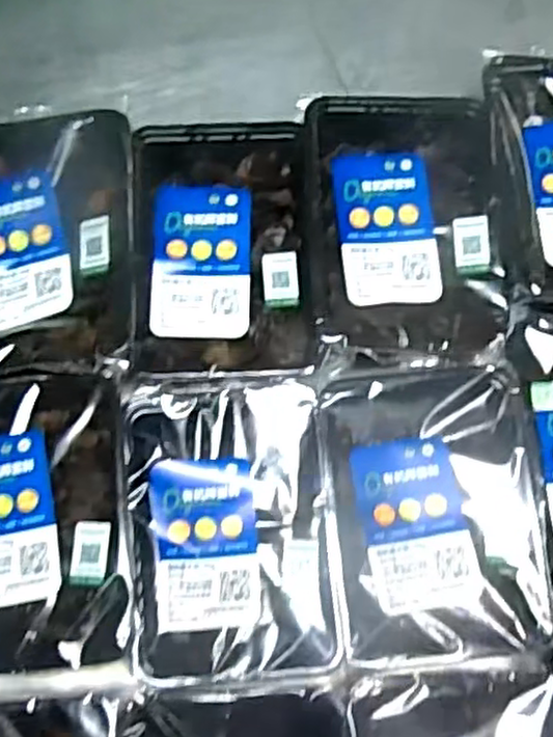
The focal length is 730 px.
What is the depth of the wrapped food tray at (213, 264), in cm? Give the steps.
Edge pixels: (223, 124), (223, 373)
True size ~ 16.1 cm
Apparent size = 373 - 124 = 249 px
Depth = focal length * true size / apparent size = 730 * 16.1 / 249 = 47.2 cm
